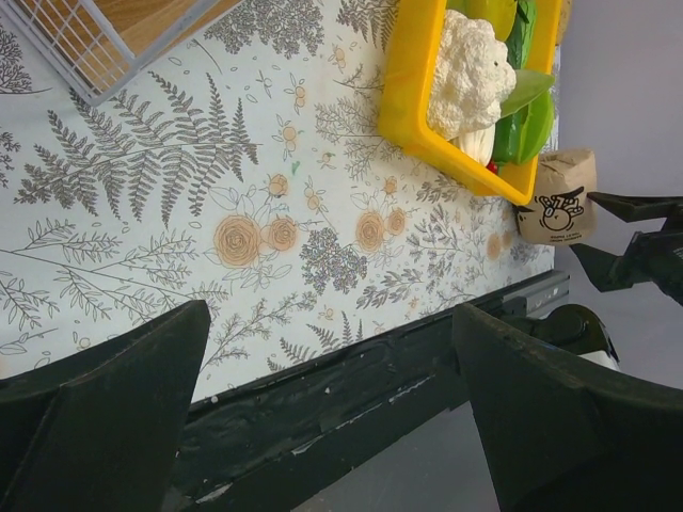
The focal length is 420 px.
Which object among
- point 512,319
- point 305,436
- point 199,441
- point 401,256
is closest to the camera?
point 199,441

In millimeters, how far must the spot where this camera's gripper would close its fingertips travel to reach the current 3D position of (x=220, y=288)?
181

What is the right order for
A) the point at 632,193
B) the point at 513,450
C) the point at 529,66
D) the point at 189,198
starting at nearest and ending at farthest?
the point at 513,450 < the point at 189,198 < the point at 529,66 < the point at 632,193

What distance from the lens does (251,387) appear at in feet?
1.107

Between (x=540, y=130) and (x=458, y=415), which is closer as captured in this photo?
(x=540, y=130)

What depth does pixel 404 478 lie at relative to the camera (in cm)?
49.6

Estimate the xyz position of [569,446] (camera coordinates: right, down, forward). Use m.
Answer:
(0.043, 0.034, 0.075)

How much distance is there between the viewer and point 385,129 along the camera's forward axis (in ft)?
1.306

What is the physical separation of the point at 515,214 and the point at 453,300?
0.659 feet

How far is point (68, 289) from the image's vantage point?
244 millimetres

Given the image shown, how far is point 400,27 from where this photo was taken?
0.402 m

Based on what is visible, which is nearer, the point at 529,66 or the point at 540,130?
the point at 540,130

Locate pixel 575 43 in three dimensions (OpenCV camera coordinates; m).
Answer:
(0.420, -0.375, 0.716)

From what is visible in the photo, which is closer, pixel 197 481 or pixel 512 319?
pixel 197 481

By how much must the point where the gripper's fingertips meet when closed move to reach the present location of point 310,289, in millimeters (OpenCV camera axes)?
(-19, 8, 220)

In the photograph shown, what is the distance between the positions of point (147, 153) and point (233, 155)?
0.202 feet

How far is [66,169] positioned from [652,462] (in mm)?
280

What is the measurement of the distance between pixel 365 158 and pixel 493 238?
280 millimetres

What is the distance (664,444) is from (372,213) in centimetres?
36.9

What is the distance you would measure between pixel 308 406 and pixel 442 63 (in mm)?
335

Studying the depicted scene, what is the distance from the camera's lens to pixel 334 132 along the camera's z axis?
1.226 feet

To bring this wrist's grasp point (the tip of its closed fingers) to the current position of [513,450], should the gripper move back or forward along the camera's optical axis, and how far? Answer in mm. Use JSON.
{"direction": "back", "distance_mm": 51}

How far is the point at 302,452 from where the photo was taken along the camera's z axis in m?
0.378

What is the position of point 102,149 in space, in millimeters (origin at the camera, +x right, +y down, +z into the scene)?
(-139, -66, 250)

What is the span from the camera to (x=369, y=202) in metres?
0.411

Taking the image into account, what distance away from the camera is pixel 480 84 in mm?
379

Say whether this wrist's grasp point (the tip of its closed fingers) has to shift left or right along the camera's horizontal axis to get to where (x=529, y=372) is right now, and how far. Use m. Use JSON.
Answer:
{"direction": "right", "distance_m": 0.044}
